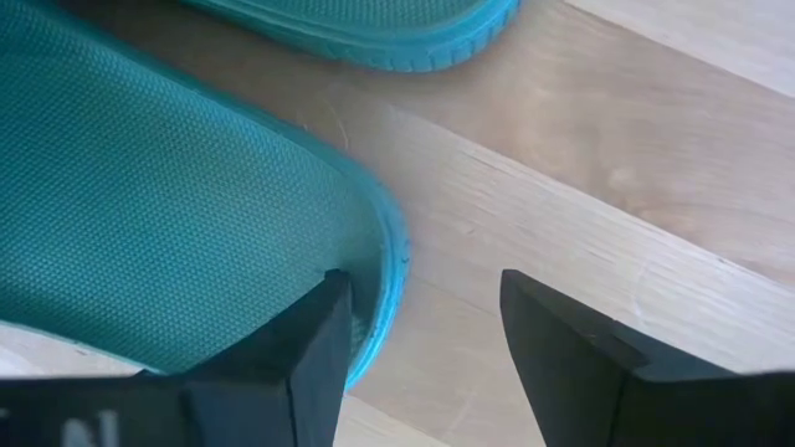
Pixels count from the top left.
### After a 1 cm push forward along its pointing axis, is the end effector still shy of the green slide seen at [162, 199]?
Yep

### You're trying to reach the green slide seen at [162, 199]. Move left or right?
Left

